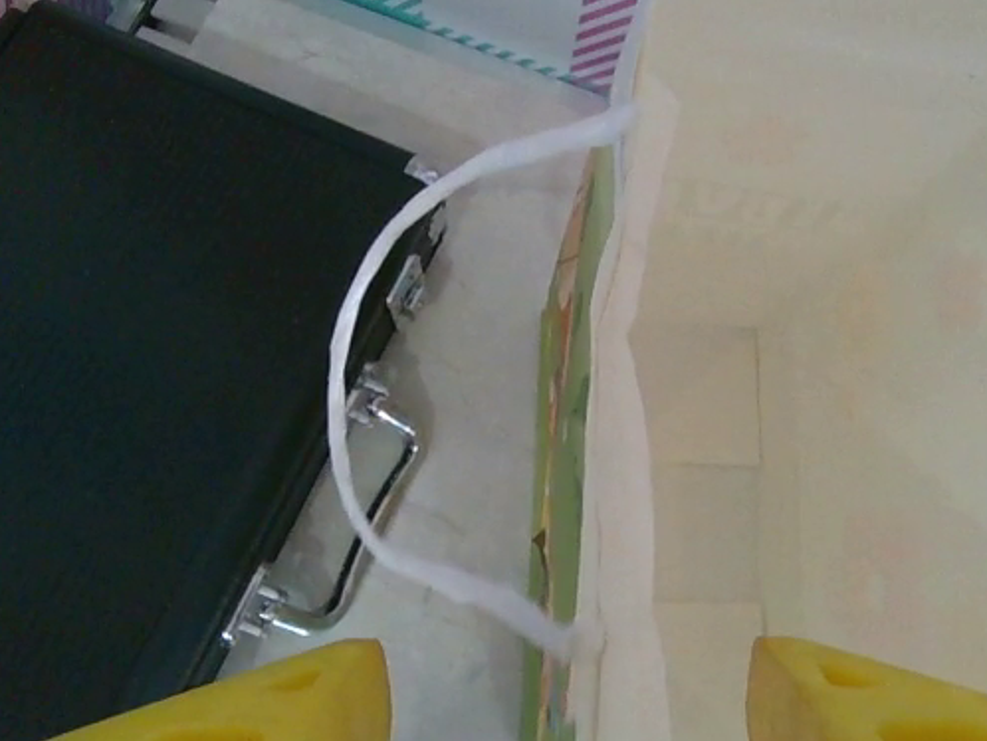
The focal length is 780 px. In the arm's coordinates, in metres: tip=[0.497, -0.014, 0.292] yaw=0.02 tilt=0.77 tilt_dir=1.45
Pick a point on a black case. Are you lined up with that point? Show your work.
Black case: pixel (137, 306)
Going straight down, the gripper lands at: (484, 644)
Gap right in the image ≈ -0.140 m
Gap up in the image ≈ 0.129 m
Image right, in the arm's axes = (cos(yaw), sin(yaw)) = (cos(0.02), sin(0.02)) = (1.000, 0.020)
Image up, in the arm's axes = (-sin(yaw), cos(yaw)) = (-0.020, 1.000)
Move = gap right * image right + gap up * image up = -0.140 * (1.000, 0.020) + 0.129 * (-0.020, 1.000) = (-0.143, 0.126) m
New position = tip + move = (0.497, -0.014) + (-0.143, 0.126) = (0.354, 0.112) m
Length of the move = sqrt((-0.143)^2 + 0.126^2) = 0.191 m
Lined up (within 0.02 m)? 0.191 >= 0.02, so no
